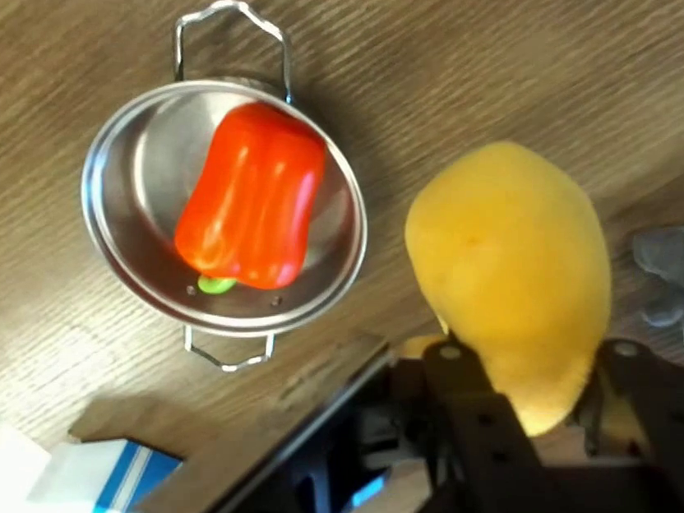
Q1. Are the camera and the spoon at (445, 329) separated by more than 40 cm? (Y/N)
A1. not in the image

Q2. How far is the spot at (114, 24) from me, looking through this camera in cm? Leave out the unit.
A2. 21.7

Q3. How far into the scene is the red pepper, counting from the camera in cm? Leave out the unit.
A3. 20.3

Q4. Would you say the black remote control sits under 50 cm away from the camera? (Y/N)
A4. can't see any black remote control

